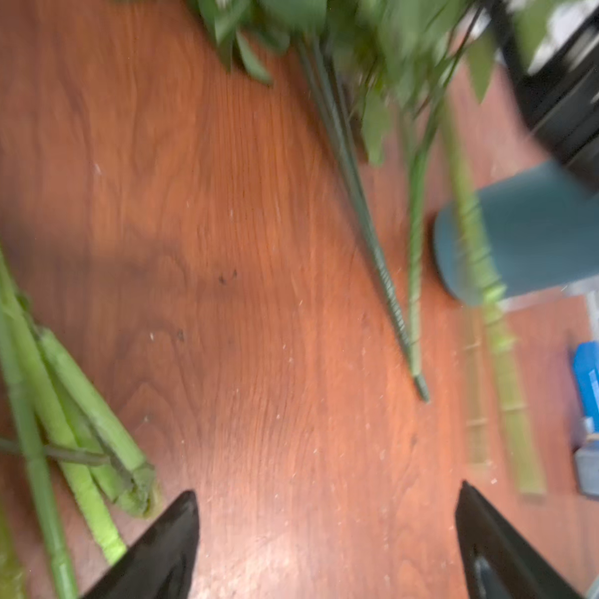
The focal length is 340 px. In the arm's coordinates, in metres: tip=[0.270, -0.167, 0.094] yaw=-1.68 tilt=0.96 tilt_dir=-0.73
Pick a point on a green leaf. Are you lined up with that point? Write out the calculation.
Green leaf: at (253, 65)
Where the gripper would land if lowered vertically: (211, 469)
Offset right in the picture: about 0.004 m
Offset up in the picture: about 0.218 m
Picture right, in the arm's axes = (cos(yaw), sin(yaw)) = (cos(-1.68), sin(-1.68)) = (-0.109, -0.994)
Picture up, in the arm's axes = (-sin(yaw), cos(yaw)) = (0.994, -0.109)
Move = offset right * picture right + offset up * picture up = 0.004 * (-0.109, -0.994) + 0.218 * (0.994, -0.109) = (0.216, -0.028) m
New position = tip + move = (0.270, -0.167) + (0.216, -0.028) = (0.486, -0.195) m
Length of the move = sqrt(0.216^2 + (-0.028)^2) = 0.218 m
Lined up (within 0.02 m)? 0.218 >= 0.02, so no
